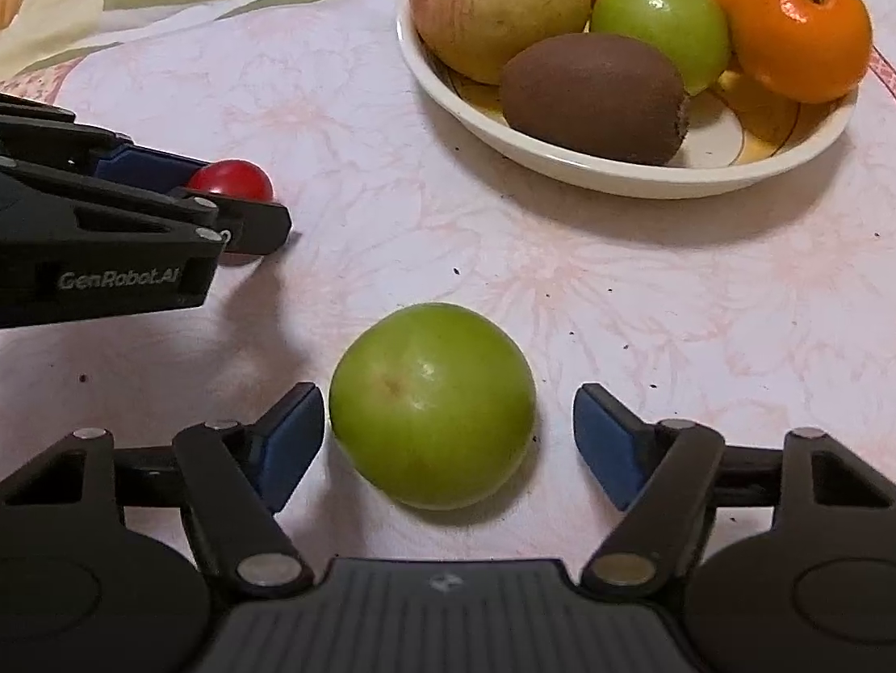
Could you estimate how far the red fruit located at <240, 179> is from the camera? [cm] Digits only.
21
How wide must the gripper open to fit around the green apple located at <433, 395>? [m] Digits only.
0.05
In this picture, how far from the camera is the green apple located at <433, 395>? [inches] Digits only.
5
